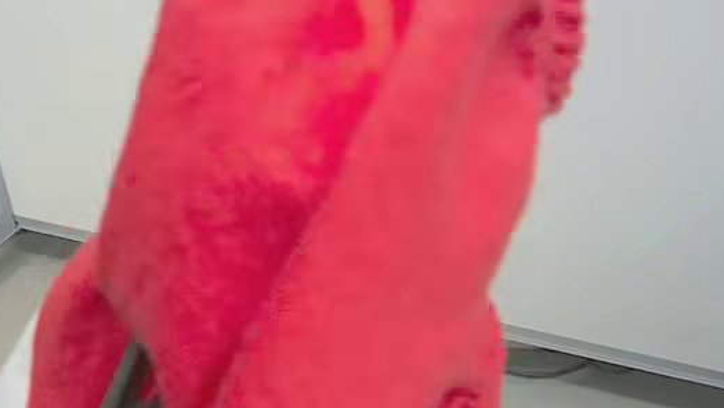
the spot at (72, 130) or the spot at (668, 152) nearer to camera
Answer: the spot at (668, 152)
Find the distance between the spot at (708, 361) and the spot at (641, 295). [cm]
Answer: 9.7 cm
Need depth of the spot at (672, 306) from the camera. [cm]
Answer: 70.0 cm
